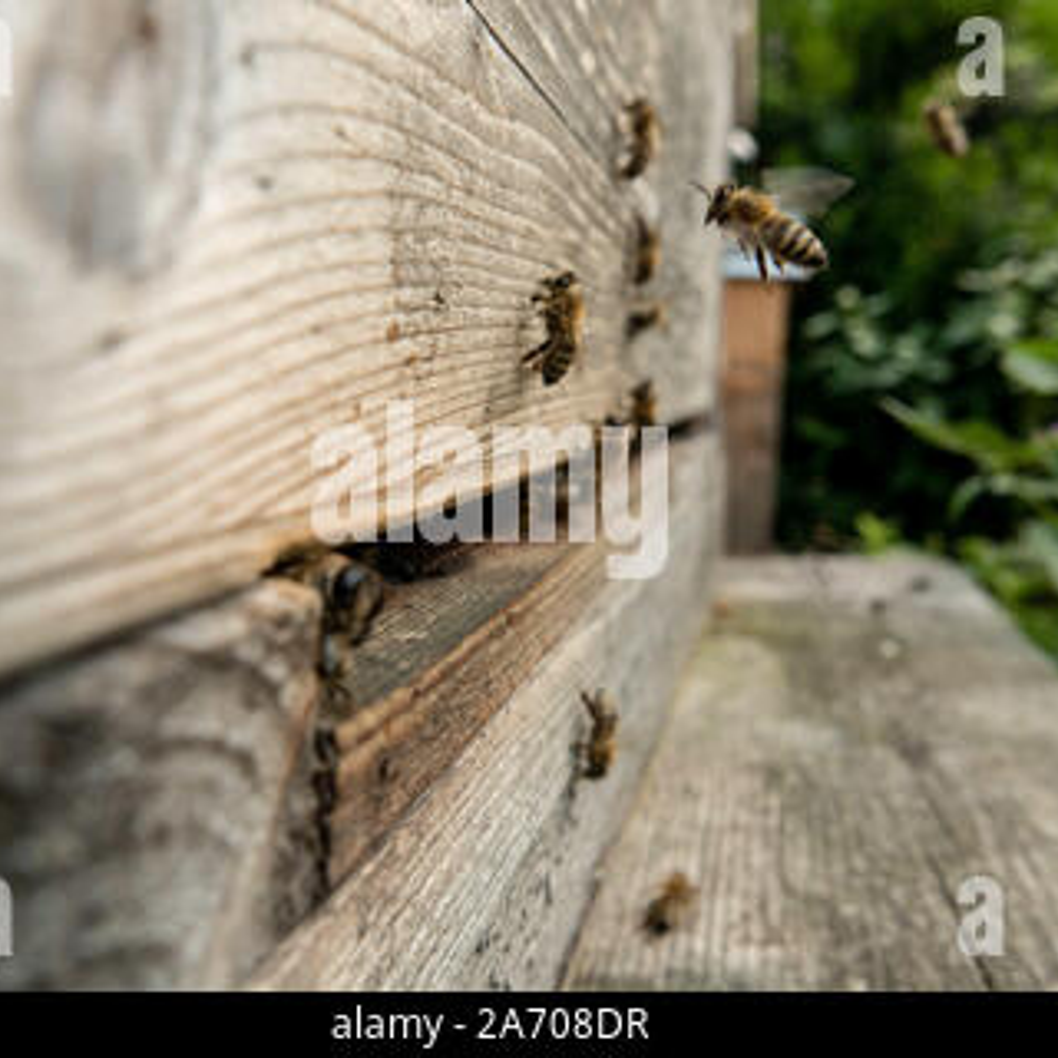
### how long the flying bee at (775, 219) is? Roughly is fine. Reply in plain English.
14 millimeters, roughly.

